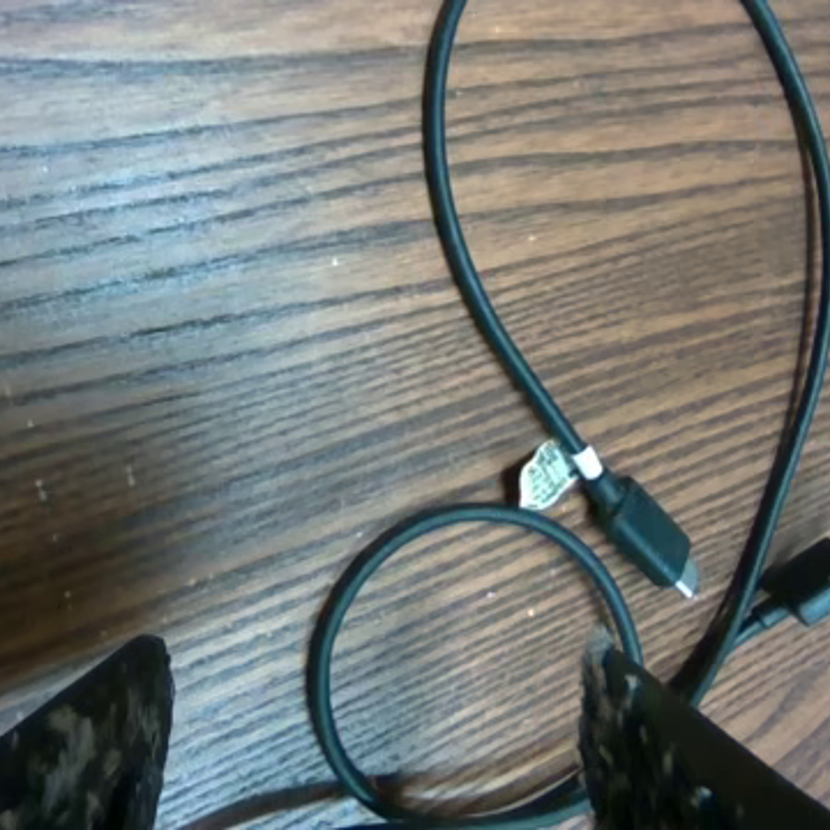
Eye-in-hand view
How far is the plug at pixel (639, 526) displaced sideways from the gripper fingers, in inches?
2.0 inches to the right.
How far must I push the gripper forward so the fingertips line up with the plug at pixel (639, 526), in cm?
Roughly 5.1 centimeters.
